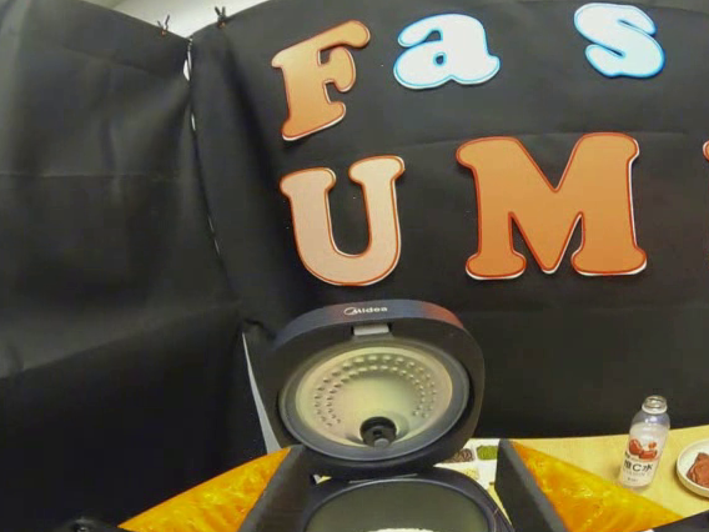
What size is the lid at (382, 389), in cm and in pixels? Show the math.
Actual size: about 23.0 cm
Edges: (268, 389), (481, 389)
Size in the image = 481 - 268 = 213 px
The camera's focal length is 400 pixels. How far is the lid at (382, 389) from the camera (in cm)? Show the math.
Depth = focal length * actual size / size in the image = 400 * 23.0 / 213 = 43.2 cm
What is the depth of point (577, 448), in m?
0.663
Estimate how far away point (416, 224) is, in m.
0.849
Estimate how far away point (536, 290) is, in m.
0.766
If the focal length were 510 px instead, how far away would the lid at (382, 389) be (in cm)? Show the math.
Depth = focal length * actual size / size in the image = 510 * 23.0 / 213 = 55.1 cm
